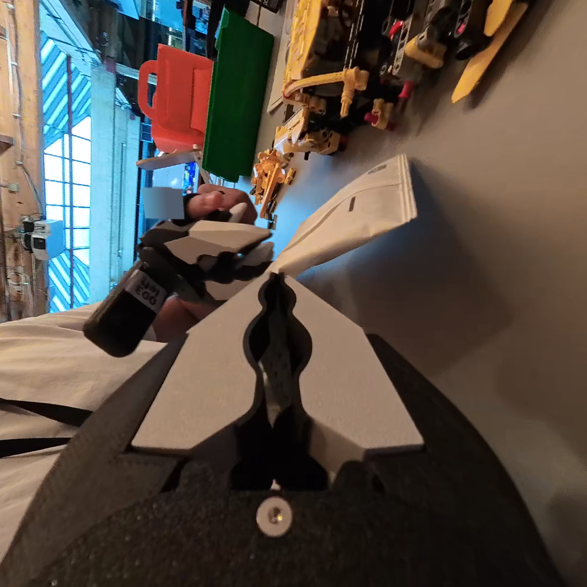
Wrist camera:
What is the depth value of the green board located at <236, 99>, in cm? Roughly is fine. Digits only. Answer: 63
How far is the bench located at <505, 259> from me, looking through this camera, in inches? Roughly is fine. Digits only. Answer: 5
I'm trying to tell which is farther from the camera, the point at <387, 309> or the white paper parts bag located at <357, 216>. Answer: point at <387, 309>
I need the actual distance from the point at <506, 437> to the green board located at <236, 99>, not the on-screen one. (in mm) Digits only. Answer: 710
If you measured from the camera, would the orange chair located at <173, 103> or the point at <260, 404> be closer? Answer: point at <260, 404>
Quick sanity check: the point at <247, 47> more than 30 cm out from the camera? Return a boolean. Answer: true
